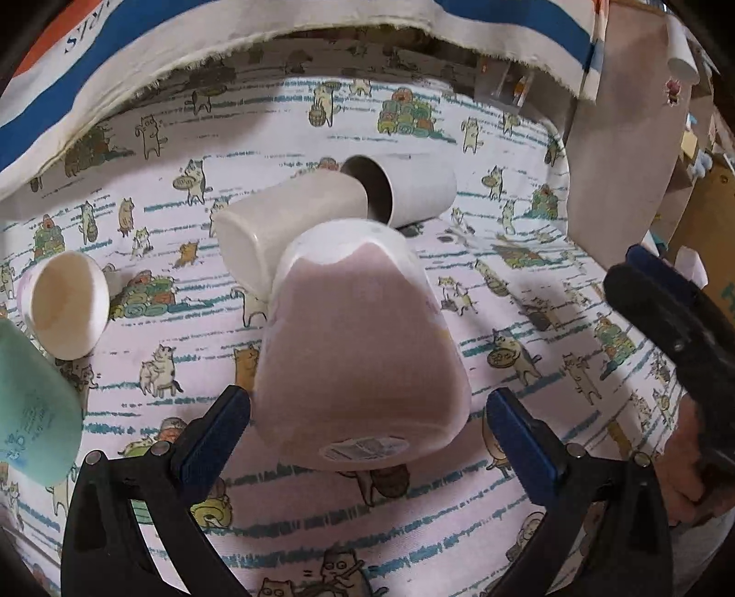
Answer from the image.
What's the range from the camera to pixel (144,306)?
17.6cm
What is the depth value of the mug at pixel (293,216)?
17.0cm
